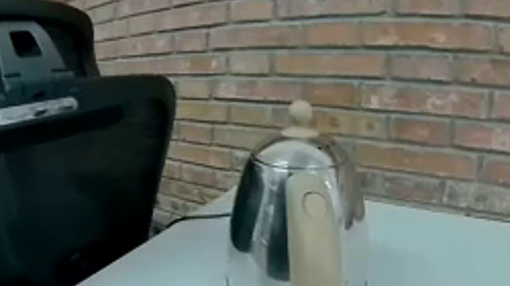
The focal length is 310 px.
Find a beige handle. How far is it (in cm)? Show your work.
Position in the image: (313, 225)
Edges: (288, 239), (336, 237)
Size in pixels = √((336 − 288)² + (239 − 237)²) = 48 px
Real size ≈ 3.3 cm
Depth = focal length × real size ÷ size in pixels = 310 × 3.3 ÷ 48 = 21.3 cm
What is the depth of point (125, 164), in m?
0.479
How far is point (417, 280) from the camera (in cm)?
38.6
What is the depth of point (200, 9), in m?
0.718
